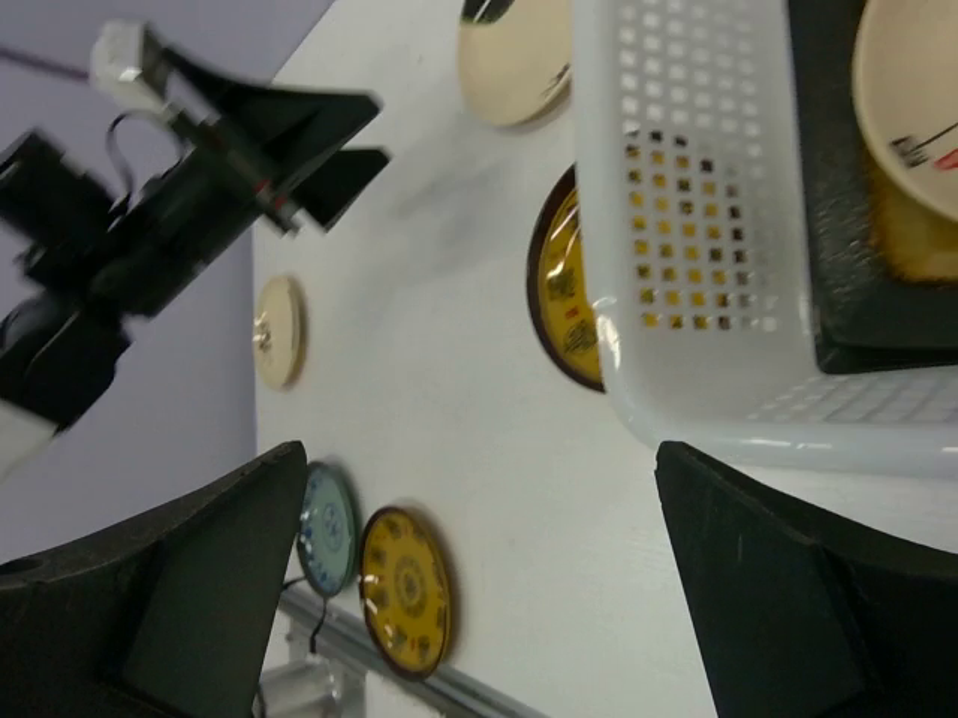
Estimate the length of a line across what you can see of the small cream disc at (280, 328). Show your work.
Actual size ≈ 15.0 cm
Opposite edges: (280, 274), (280, 389)
Size in pixels = 389 − 274 = 115 px
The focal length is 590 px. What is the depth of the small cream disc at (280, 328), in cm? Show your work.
Distance from the camera = focal length × actual size ÷ size in pixels = 590 × 15.0 ÷ 115 = 77.0 cm
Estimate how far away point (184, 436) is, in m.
0.843
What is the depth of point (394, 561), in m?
0.549
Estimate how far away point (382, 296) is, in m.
0.585
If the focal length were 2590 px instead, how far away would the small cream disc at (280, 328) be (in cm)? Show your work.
Distance from the camera = focal length × actual size ÷ size in pixels = 2590 × 15.0 ÷ 115 = 337.8 cm
